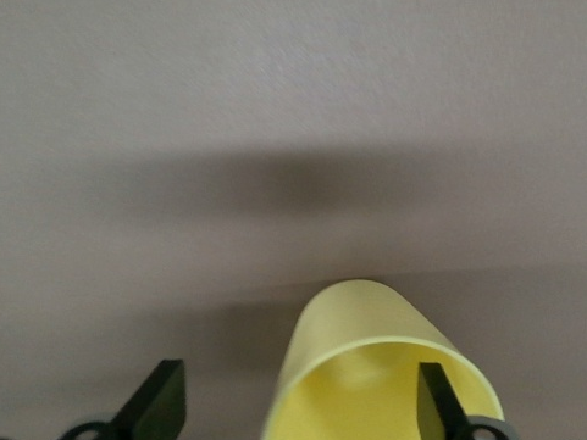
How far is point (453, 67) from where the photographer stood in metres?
0.204

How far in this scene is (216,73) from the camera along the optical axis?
20.6 cm

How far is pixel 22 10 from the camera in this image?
0.662 ft

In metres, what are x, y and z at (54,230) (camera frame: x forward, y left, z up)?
(0.222, 0.107, -0.005)

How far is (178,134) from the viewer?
212mm

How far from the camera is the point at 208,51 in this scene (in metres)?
0.204

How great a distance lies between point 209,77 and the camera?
20.7 cm

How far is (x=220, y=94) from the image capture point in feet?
0.683

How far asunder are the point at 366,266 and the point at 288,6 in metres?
0.122

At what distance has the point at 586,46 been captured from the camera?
0.660ft

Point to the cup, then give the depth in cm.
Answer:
[347, 376], 23.2 cm

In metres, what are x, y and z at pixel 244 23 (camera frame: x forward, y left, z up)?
(0.202, 0.021, 0.085)

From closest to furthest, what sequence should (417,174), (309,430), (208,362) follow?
(309,430), (417,174), (208,362)

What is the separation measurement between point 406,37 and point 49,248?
0.187 m

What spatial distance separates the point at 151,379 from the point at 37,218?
0.383 ft

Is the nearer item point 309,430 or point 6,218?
point 309,430

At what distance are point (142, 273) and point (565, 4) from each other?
0.229 meters
